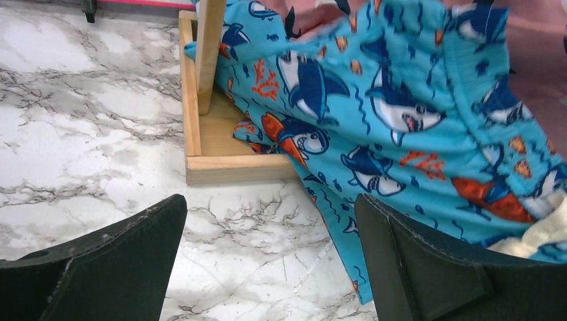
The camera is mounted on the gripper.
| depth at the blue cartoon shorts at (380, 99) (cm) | 26.0 |
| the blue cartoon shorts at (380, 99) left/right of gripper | right |
